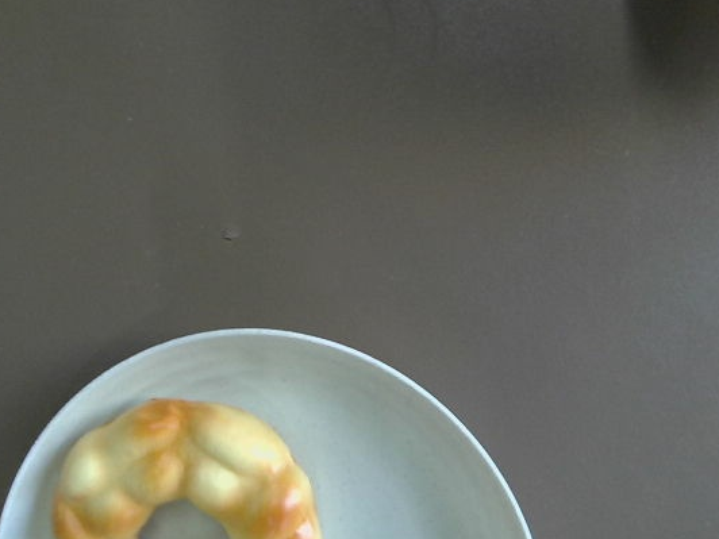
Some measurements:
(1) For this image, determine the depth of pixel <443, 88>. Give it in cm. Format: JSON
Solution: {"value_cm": 24.3}
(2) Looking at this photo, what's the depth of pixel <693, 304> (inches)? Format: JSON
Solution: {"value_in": 9.3}
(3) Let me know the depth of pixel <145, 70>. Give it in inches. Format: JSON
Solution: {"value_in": 10.1}
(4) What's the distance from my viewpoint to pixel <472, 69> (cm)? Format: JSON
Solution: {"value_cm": 24.1}
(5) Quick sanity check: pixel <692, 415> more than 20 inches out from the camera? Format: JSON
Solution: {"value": false}
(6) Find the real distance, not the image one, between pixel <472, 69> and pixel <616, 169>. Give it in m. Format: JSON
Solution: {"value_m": 0.067}
